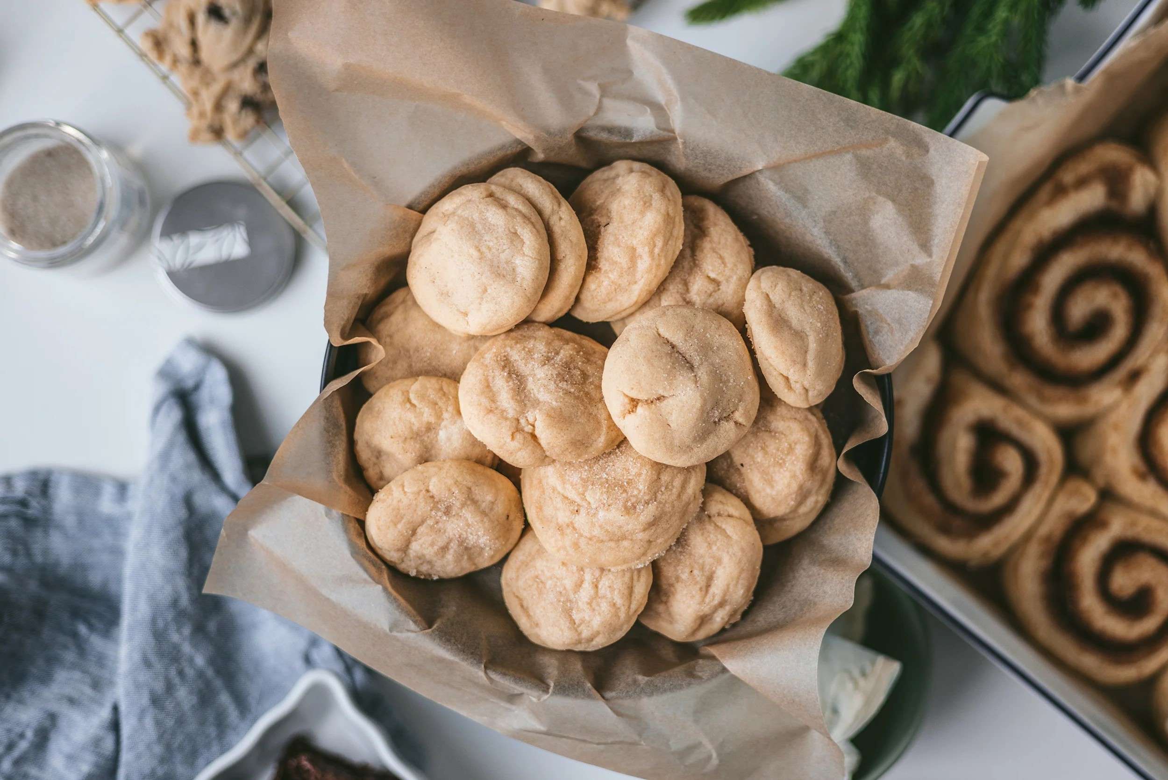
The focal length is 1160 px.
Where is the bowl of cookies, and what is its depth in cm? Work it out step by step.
Location: (598, 404)
Edges: (332, 347), (879, 488)
Size in the image = √((879 - 332)² + (488 - 347)²) = 565 px
Real size ≈ 20.4 cm
Distance from the camera = focal length × real size / size in the image = 1160 × 20.4 / 565 = 41.9 cm
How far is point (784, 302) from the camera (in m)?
0.41
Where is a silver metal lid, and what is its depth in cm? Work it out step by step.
Location: (236, 263)
Edges: (154, 226), (291, 267)
Size in the image = √((291 - 154)² + (267 - 226)²) = 143 px
Real size ≈ 6.7 cm
Distance from the camera = focal length × real size / size in the image = 1160 × 6.7 / 143 = 54.3 cm
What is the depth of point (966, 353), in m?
0.51
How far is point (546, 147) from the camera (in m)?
0.43
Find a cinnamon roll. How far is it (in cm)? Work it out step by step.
Location: (966, 463)
Edges: (926, 344), (999, 557)
Size in the image = √((999 - 926)² + (557 - 344)²) = 225 px
Real size ≈ 9.5 cm
Distance from the camera = focal length × real size / size in the image = 1160 × 9.5 / 225 = 49.0 cm
